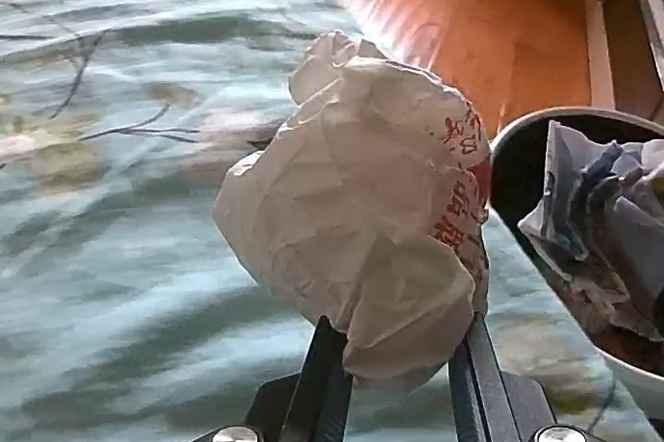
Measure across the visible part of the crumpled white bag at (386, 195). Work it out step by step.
Physical size ≈ 5.0 cm
Opposite edges: (300, 313), (461, 94)
Size in pixels = sqrt((461 - 300)^2 + (313 - 94)^2) = 272 px
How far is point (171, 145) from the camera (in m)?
0.218
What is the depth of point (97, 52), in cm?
25.4
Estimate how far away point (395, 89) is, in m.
0.100
